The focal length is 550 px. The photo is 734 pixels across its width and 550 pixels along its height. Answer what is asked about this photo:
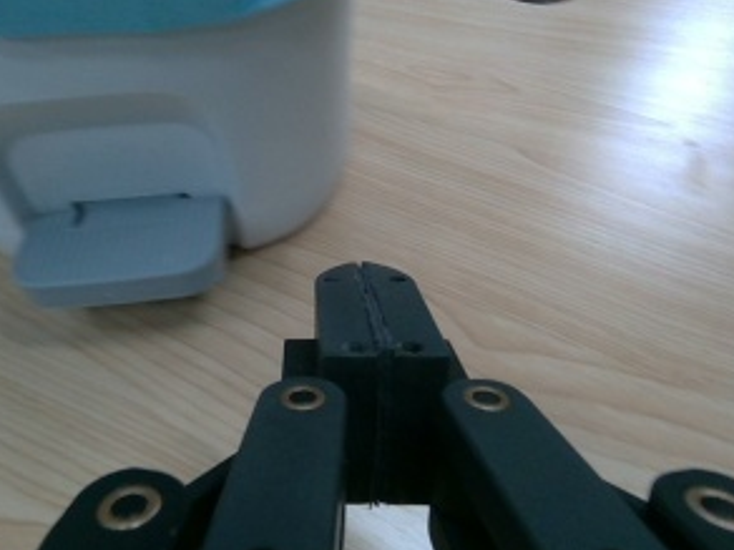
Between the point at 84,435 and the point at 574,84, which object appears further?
the point at 574,84

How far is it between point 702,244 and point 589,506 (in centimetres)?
19.5

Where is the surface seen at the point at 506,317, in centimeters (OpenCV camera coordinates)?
(4.7, 1.5, 19.2)

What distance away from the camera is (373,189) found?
0.24m

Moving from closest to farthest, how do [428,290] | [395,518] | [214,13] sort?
[214,13], [395,518], [428,290]

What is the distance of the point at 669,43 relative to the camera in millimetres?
325

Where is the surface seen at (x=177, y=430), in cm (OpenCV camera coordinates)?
(-5.7, 4.7, 15.9)

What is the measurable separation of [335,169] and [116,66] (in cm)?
9.2

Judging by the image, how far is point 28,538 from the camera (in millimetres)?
136

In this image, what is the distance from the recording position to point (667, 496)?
60 mm

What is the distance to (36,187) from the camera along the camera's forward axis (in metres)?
0.17

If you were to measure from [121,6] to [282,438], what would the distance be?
0.11m

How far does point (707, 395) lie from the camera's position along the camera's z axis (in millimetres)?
174

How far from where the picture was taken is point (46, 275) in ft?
0.52

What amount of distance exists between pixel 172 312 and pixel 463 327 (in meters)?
0.10

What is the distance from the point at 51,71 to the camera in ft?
0.45

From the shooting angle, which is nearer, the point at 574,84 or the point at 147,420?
the point at 147,420
